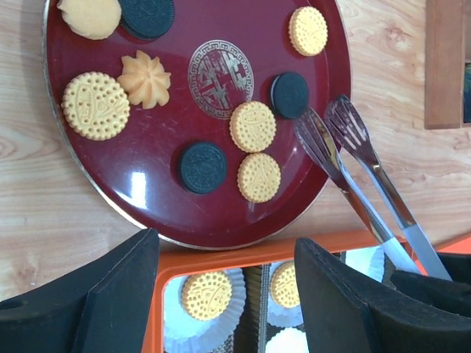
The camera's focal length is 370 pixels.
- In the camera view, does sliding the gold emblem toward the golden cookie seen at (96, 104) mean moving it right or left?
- left
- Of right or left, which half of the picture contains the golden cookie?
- left
